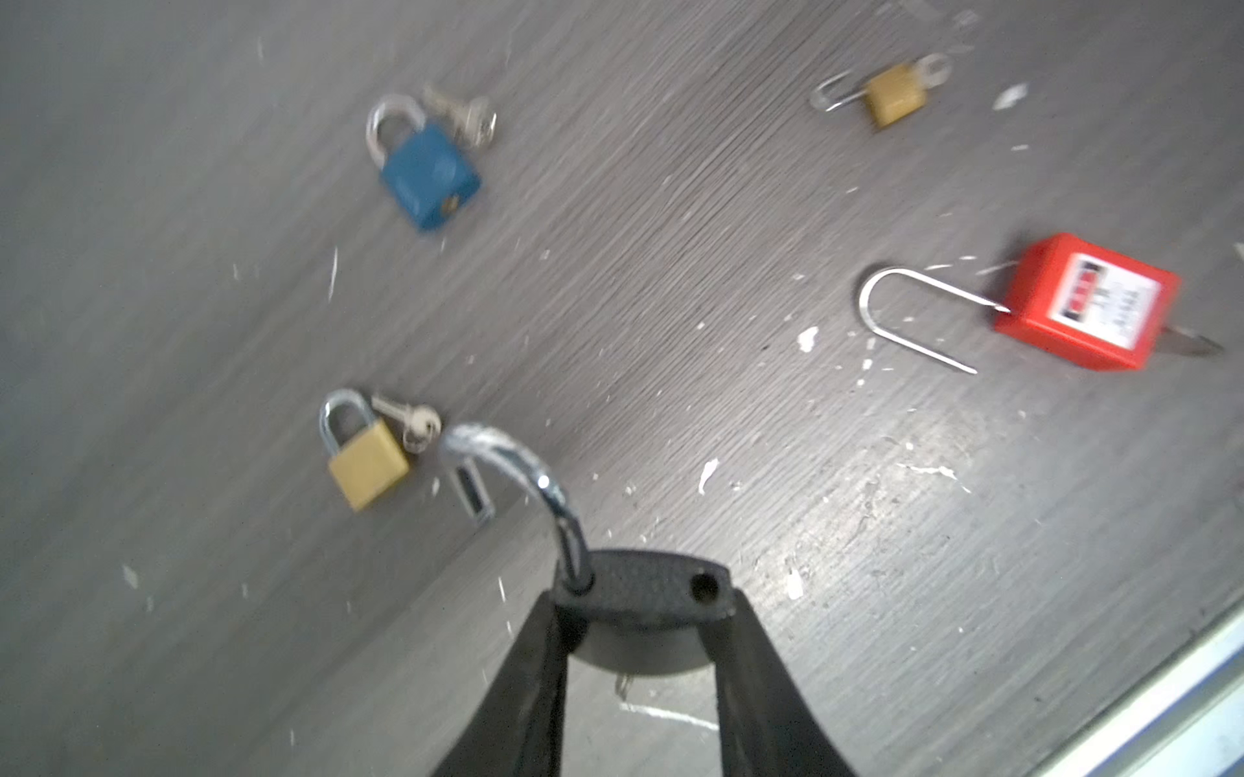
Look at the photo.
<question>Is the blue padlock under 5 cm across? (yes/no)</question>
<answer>Yes.</answer>
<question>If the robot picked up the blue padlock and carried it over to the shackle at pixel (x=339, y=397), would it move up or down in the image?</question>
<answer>down</answer>
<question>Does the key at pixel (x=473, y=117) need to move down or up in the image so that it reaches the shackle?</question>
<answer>down</answer>
